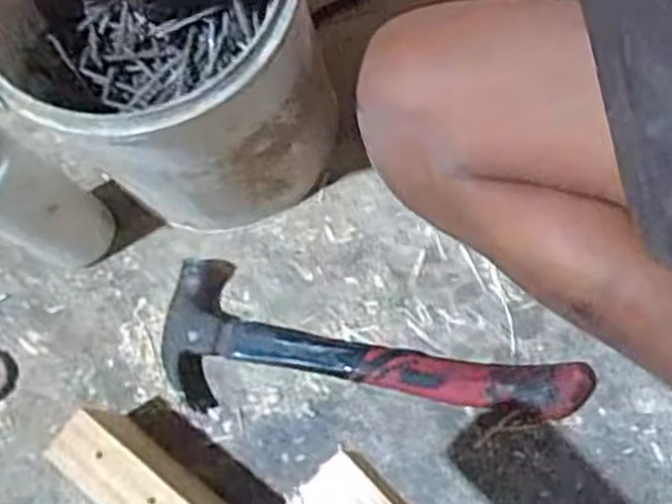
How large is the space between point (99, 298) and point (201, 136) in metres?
0.20

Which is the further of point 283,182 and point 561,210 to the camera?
point 283,182

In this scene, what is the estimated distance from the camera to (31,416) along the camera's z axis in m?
0.55

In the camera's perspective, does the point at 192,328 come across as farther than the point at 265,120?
Yes

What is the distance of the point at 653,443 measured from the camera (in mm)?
473

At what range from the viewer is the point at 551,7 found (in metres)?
0.43

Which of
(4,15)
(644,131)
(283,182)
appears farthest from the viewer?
(283,182)

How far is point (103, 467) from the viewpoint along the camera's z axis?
46.6 centimetres

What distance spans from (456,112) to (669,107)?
12.2cm

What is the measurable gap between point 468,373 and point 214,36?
264 millimetres

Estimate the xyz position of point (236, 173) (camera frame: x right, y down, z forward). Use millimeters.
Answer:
(-61, -50, 478)

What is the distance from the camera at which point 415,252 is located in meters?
0.54

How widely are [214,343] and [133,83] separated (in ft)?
0.58

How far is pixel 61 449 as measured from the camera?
0.47 metres

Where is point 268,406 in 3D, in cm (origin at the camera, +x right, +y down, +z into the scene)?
(-4.5, 10.6, 52.2)

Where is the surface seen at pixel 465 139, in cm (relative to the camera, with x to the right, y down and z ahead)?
(7.7, -6.7, 43.5)

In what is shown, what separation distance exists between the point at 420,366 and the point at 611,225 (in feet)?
0.52

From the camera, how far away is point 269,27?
391 millimetres

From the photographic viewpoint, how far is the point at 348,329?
0.53 meters

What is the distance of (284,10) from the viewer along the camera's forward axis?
0.39m

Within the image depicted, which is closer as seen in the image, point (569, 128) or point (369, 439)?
point (569, 128)

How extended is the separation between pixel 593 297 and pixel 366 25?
0.953 ft

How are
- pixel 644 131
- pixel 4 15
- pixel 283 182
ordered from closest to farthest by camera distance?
pixel 644 131 < pixel 4 15 < pixel 283 182
